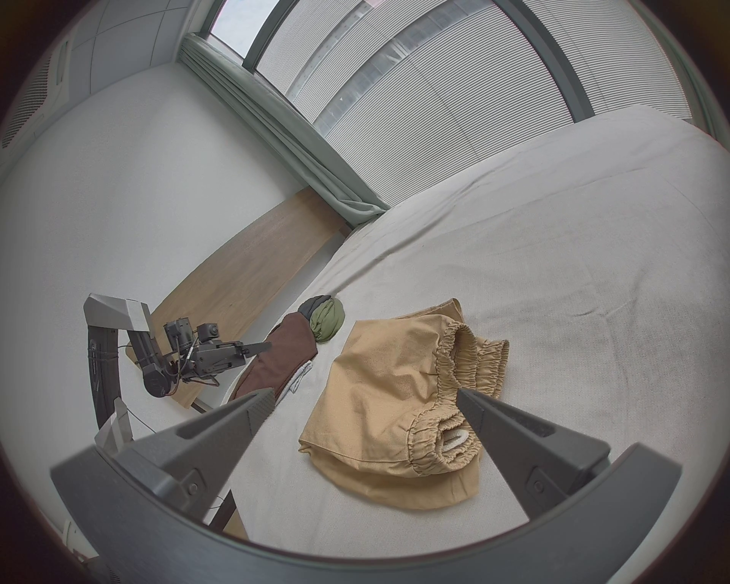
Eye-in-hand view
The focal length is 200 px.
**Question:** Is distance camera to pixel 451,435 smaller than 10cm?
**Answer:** No

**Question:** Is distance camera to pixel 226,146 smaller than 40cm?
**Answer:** No

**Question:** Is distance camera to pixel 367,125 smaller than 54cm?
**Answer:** No

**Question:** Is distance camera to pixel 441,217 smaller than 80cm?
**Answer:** Yes

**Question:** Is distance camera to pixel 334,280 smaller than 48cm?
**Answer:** No

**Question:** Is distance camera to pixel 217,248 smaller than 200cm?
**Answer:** Yes

